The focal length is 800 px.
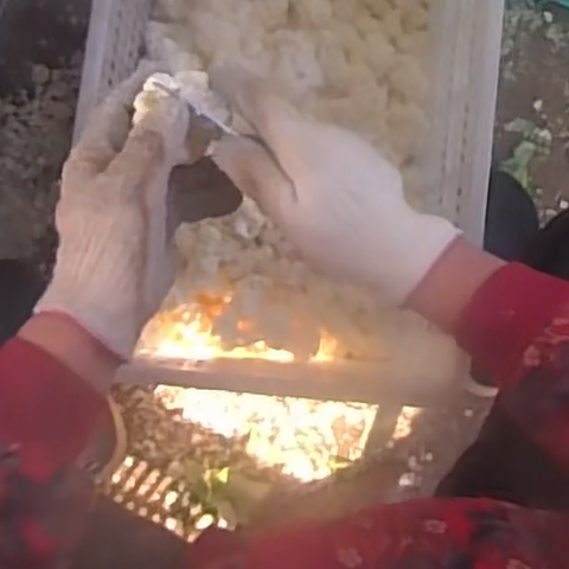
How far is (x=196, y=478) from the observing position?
0.932 m

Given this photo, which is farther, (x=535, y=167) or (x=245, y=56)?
(x=535, y=167)

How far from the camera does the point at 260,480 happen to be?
937 mm

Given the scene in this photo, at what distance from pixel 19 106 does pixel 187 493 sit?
1.571 feet

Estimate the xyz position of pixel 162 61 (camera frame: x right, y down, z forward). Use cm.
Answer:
(-12.4, -22.8, 81.3)

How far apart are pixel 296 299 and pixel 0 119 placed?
0.397 m

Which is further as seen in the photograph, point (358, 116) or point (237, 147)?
point (358, 116)

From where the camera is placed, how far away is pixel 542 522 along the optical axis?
1.173 feet

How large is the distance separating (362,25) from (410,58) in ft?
0.215

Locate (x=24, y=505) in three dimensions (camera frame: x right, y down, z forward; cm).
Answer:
(-12.9, 10.9, 42.4)

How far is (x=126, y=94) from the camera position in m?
0.500

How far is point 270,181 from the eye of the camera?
1.569ft

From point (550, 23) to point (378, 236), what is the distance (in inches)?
24.59

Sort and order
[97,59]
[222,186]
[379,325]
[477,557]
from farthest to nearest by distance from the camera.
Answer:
1. [379,325]
2. [97,59]
3. [222,186]
4. [477,557]

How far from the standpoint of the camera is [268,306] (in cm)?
82.6

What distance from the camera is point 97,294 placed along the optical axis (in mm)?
446

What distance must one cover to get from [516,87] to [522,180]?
115 mm

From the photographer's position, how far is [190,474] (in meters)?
0.932

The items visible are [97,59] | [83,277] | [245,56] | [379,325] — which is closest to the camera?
[83,277]

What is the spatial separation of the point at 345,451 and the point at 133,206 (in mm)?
572

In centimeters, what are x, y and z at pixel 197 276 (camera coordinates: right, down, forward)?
(-8.5, -0.9, 79.7)

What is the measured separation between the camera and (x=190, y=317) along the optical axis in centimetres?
82.2

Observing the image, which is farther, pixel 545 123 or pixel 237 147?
pixel 545 123
